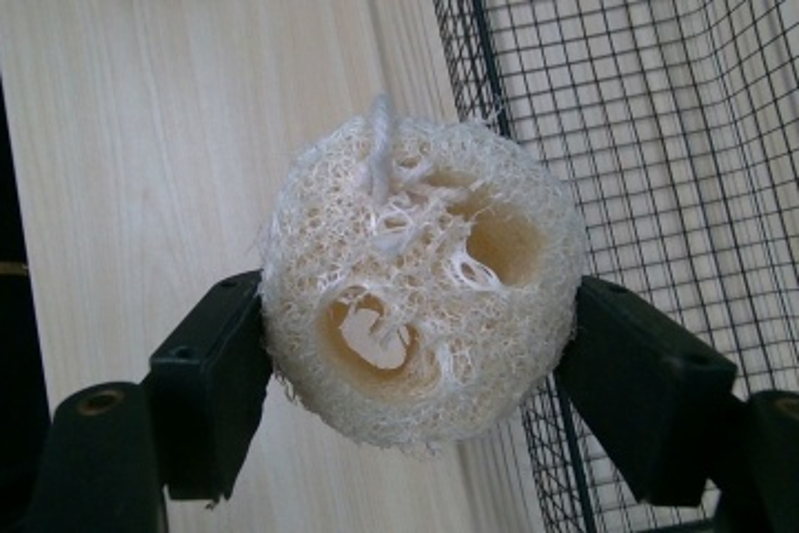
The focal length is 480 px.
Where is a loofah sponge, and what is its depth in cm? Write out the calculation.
Location: (425, 245)
Endpoints: (375, 443), (462, 124)
Span in the image = sqrt((462 - 375)**2 + (443 - 124)**2) = 331 px
Physical span ~ 5.9 cm
Distance from the camera = focal length * physical span / span in the image = 480 * 5.9 / 331 = 8.6 cm
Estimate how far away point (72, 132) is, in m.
0.267
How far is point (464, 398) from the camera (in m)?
0.083
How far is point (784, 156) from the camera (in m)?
0.259
